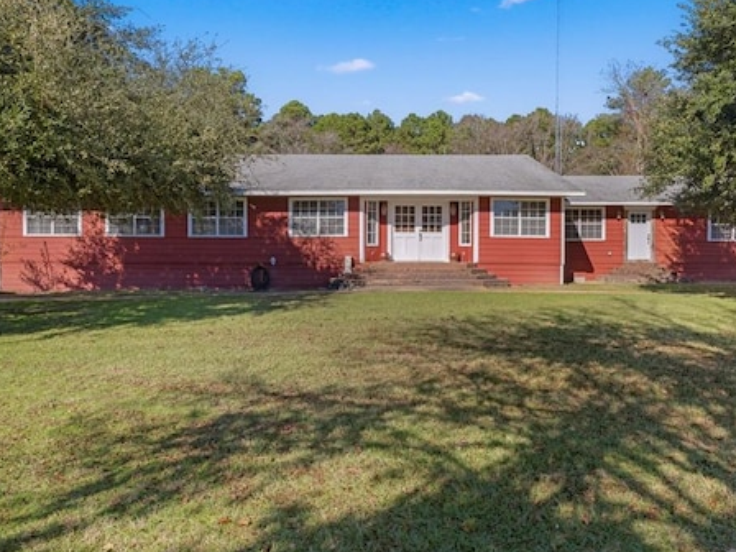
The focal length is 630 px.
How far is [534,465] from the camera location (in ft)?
13.0

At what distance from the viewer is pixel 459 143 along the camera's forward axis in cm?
4316

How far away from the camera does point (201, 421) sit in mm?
4960

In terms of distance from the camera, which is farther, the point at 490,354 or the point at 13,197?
the point at 13,197

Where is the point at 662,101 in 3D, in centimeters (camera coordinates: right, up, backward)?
(689, 409, -1421)

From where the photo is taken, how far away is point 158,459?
419 cm

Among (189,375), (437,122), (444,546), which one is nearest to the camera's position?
(444,546)

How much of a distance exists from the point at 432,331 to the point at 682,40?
9.22 metres

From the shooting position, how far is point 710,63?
12.9 metres

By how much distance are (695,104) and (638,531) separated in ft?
36.6

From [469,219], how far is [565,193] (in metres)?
2.97

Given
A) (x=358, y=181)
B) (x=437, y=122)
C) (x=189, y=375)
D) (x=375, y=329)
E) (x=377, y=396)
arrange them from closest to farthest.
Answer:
(x=377, y=396) → (x=189, y=375) → (x=375, y=329) → (x=358, y=181) → (x=437, y=122)

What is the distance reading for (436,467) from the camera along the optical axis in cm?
397

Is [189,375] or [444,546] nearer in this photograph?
[444,546]

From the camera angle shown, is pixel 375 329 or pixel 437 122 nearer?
pixel 375 329

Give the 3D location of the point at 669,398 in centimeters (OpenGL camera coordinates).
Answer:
(263, -107, -540)

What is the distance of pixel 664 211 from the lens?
2009cm

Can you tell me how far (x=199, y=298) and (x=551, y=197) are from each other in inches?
405

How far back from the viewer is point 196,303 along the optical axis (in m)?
14.0

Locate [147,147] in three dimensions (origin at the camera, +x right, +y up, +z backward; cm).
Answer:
(-372, 218, -1078)

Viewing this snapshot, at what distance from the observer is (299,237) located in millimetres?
18859

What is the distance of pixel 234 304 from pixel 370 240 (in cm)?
647

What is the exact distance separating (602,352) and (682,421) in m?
2.67
